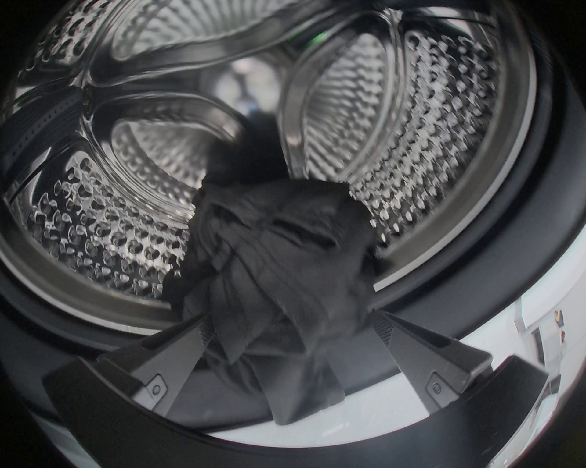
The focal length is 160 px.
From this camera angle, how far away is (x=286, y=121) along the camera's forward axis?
0.566ft

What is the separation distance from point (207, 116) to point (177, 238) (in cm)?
19.4

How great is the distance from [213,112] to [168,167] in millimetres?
126

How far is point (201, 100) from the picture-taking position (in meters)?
0.13

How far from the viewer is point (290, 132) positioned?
0.614 ft

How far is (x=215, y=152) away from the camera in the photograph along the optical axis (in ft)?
0.65

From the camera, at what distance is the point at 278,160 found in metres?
0.22

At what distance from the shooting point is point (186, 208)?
26.1 cm

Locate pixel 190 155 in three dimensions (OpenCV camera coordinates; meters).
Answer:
(-0.150, -0.116, 0.196)

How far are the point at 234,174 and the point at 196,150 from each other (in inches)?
2.70

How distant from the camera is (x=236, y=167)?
225mm

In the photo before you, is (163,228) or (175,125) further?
(163,228)

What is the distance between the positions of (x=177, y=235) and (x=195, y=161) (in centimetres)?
12.6

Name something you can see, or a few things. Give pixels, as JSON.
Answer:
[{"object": "dark rubber seal", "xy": [518, 243]}, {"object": "dark cloth", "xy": [275, 255]}, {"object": "drum", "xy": [428, 121]}]

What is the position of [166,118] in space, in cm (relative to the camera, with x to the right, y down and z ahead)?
(-15.9, -14.6, 13.8)

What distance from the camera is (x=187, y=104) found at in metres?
0.13

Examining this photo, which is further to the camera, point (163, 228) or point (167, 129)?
point (163, 228)

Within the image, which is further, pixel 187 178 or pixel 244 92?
pixel 187 178
